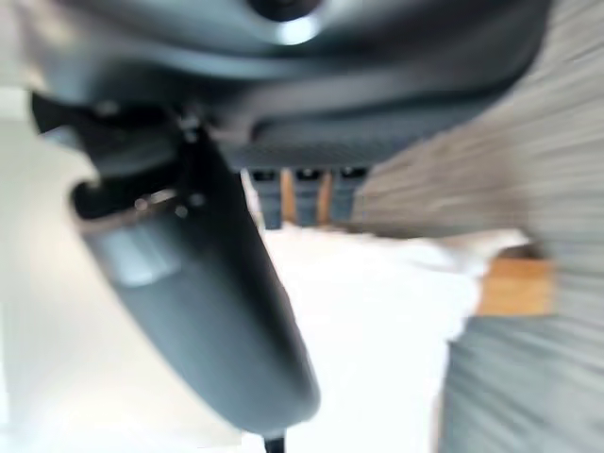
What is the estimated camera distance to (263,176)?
154mm

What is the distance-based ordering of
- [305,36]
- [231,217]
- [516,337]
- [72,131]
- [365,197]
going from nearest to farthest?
[305,36] < [72,131] < [231,217] < [516,337] < [365,197]

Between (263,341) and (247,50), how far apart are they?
0.290 feet

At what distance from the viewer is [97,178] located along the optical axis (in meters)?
0.086

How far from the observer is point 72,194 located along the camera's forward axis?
8.4 centimetres

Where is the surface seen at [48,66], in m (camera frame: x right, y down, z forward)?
(-0.042, -0.028, 0.046)

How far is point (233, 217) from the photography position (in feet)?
0.292

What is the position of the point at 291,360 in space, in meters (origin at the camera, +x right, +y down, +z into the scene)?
(-0.004, 0.048, 0.110)

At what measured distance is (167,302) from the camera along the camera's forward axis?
8.3cm

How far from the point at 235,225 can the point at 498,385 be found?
108.9 cm

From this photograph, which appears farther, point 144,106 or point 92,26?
point 144,106

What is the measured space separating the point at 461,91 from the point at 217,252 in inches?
2.81

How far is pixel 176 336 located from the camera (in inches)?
3.49

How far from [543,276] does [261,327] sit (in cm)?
85.7

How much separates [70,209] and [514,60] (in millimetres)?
109

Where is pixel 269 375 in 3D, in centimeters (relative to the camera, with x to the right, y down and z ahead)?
(-1.2, 5.2, 10.6)

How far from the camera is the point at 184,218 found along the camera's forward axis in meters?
0.077

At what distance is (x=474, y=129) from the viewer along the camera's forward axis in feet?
2.999

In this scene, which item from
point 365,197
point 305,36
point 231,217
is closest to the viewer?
point 305,36

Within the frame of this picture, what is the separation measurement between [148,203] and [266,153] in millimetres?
32

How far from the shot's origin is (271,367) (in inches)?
4.18

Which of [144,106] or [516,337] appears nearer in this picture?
[144,106]

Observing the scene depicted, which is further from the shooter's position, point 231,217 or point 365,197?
point 365,197
